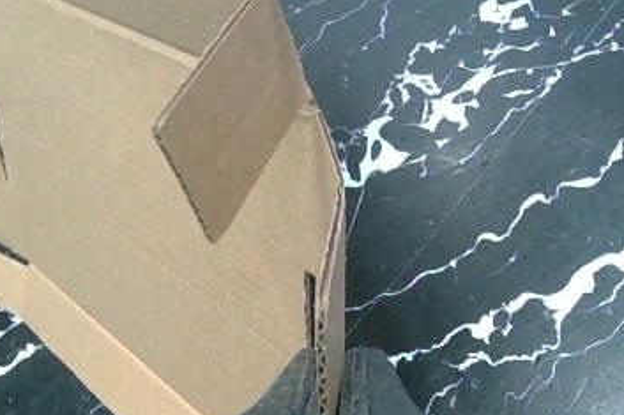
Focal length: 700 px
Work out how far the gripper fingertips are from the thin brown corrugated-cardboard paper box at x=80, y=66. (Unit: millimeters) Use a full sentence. Measured at the fingertips, my distance to the thin brown corrugated-cardboard paper box at x=80, y=66 is 139 millimeters.
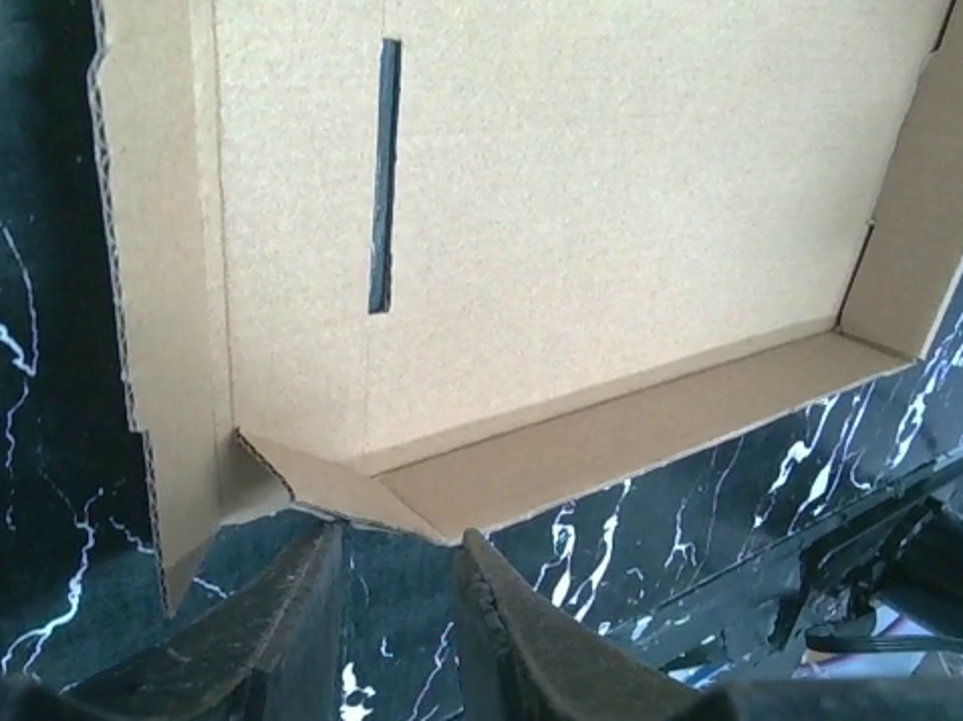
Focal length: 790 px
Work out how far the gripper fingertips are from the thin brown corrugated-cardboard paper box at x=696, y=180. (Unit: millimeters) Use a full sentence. Measured at the fingertips, my distance to the thin brown corrugated-cardboard paper box at x=696, y=180 is 121 millimeters.
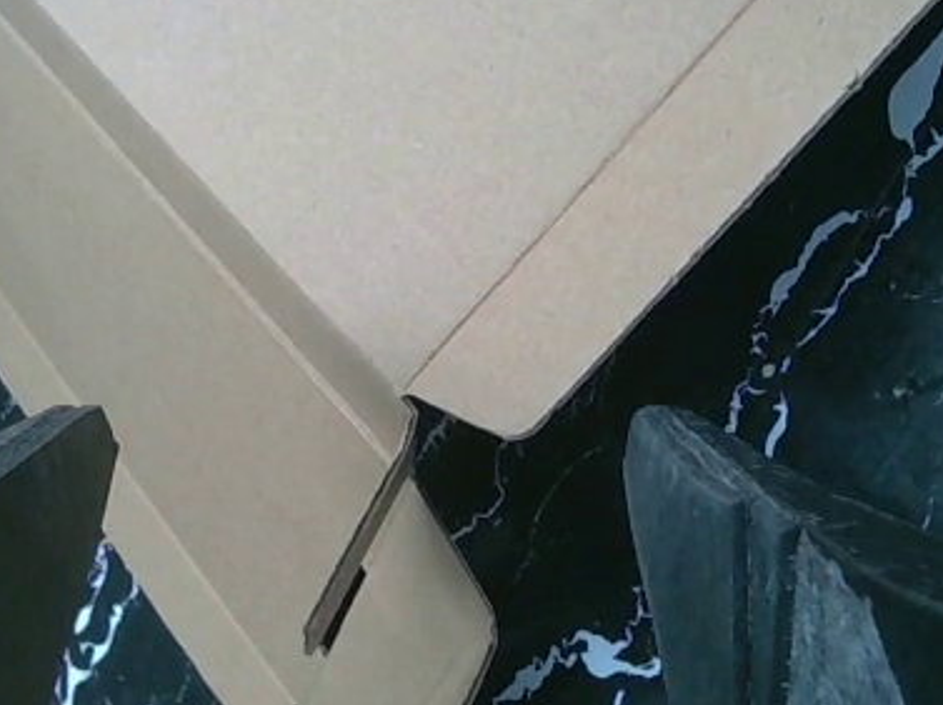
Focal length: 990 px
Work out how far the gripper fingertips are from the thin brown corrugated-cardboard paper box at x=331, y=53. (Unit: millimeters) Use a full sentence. Measured at the fingertips, my distance to the thin brown corrugated-cardboard paper box at x=331, y=53 is 67 millimeters.
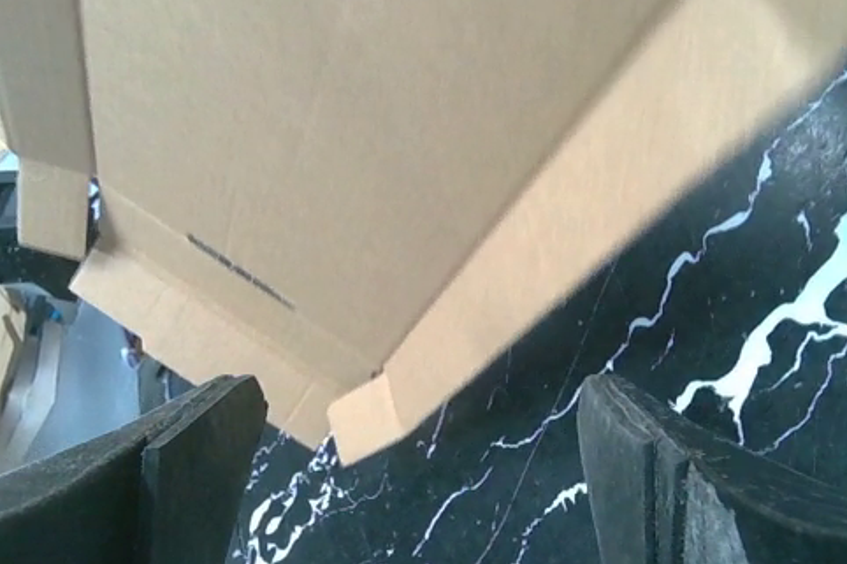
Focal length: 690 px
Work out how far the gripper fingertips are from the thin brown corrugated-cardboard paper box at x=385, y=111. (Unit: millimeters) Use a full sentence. Measured at the fingertips, my distance to the thin brown corrugated-cardboard paper box at x=385, y=111 is 61 millimeters.
